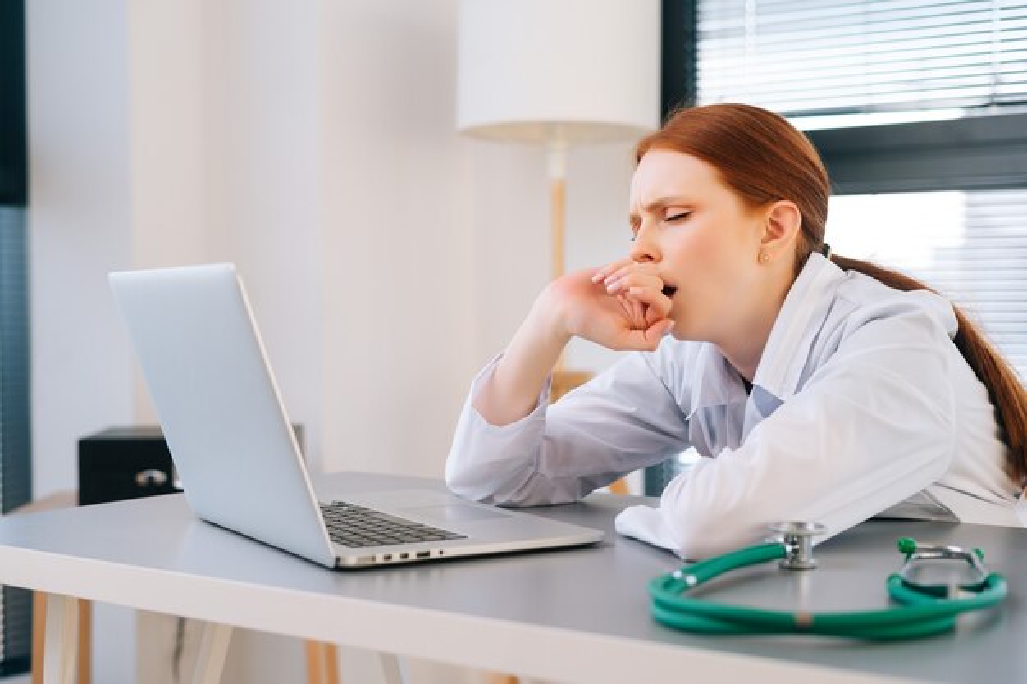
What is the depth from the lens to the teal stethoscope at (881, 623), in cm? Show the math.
Opposite edges: (651, 581), (1005, 597)
Actual size across the view ≈ 20.9 cm
Size in the image = √((1005 - 651)² + (597 - 581)²) = 354 px
Focal length ≈ 1280 px
Distance = focal length × actual size / size in the image = 1280 × 20.9 / 354 = 75.6 cm
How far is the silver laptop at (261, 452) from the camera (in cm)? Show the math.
Opposite edges: (109, 273), (499, 555)
Actual size across the view ≈ 38.4 cm
Size in the image = √((499 - 109)² + (555 - 273)²) = 481 px
Distance = focal length × actual size / size in the image = 1280 × 38.4 / 481 = 102.2 cm
